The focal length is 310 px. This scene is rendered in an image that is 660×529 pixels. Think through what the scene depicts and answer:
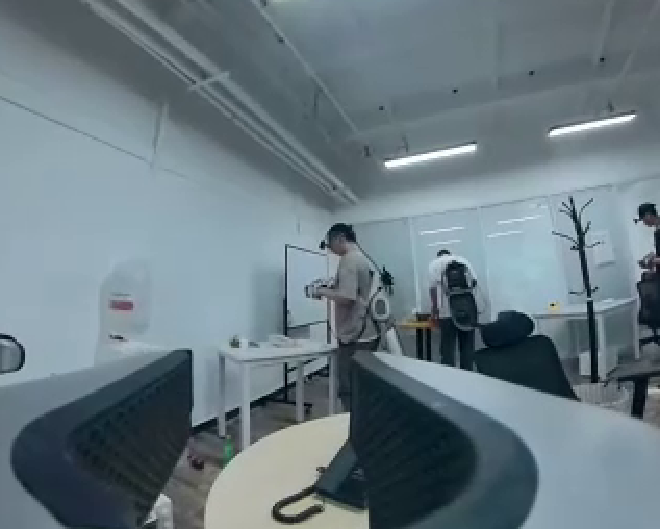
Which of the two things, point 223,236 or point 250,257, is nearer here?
point 223,236

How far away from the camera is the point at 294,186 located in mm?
4255

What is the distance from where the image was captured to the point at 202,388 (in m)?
2.492

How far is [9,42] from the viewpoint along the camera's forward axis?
0.943 metres

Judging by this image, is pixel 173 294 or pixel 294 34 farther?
pixel 294 34

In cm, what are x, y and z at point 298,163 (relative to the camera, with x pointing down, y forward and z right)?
(-118.0, 354.7, -35.1)

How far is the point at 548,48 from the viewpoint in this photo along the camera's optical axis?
116.77 inches

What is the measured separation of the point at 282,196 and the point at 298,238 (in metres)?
0.653

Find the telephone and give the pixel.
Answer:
(340, 484)

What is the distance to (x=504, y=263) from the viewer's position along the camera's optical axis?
4563 millimetres

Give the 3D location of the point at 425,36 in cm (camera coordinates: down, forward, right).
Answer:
(-236.0, 280.3, 112.0)

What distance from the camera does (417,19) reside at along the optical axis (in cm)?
256.2

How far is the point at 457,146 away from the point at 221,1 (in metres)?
3.143

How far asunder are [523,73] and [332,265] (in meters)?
3.843

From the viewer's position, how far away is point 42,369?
4.302 feet

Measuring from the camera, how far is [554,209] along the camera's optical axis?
14.156 ft

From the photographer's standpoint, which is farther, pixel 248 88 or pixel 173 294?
pixel 248 88

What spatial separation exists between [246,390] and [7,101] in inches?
91.93
